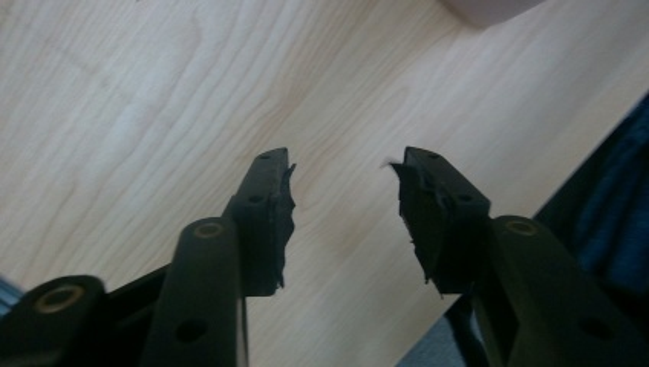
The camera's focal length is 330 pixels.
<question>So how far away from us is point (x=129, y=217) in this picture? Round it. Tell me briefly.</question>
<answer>22cm or so.</answer>
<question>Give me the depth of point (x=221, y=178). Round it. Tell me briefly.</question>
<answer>The depth is 22cm.</answer>
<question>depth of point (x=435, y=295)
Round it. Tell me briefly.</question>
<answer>Looks like 24cm.</answer>
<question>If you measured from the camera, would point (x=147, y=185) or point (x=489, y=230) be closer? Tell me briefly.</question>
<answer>Pretty sure it's point (x=489, y=230).</answer>
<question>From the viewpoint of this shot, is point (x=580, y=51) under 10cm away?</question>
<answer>No</answer>
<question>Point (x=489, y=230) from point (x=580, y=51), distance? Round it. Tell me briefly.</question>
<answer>Just about 21cm.</answer>
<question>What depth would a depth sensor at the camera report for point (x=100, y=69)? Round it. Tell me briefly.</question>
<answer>About 20cm.</answer>
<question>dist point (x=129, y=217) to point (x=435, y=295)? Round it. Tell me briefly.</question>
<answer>My estimate is 22cm.</answer>
